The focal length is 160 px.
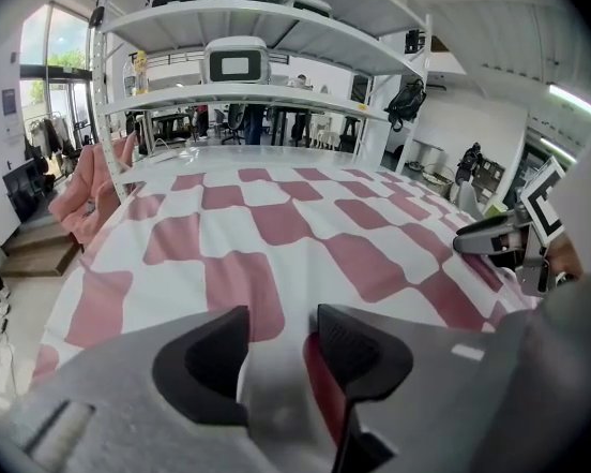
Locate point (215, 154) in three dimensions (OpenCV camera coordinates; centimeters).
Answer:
(-51.2, -52.8, 89.8)

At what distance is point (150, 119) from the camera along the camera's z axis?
0.771m

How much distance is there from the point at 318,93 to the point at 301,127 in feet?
10.312

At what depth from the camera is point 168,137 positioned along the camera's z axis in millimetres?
1255

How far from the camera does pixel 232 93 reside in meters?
0.531

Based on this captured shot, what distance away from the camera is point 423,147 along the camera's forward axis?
351.6 centimetres

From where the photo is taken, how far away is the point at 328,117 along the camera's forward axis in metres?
3.259

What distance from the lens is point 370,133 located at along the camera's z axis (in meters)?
1.424

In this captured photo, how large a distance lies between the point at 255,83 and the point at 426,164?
5.053 meters

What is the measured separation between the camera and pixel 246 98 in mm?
690

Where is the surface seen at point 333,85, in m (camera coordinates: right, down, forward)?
(0.969, -3.530, 2.896)

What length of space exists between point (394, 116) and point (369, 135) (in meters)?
0.640

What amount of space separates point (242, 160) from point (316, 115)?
11.666 feet

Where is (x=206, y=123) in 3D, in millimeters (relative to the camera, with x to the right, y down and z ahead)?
(-2566, -3285, 3676)

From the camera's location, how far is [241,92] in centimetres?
54.0

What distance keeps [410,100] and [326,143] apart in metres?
3.161

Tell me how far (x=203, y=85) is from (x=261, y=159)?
0.510 metres

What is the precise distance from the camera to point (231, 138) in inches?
130.63
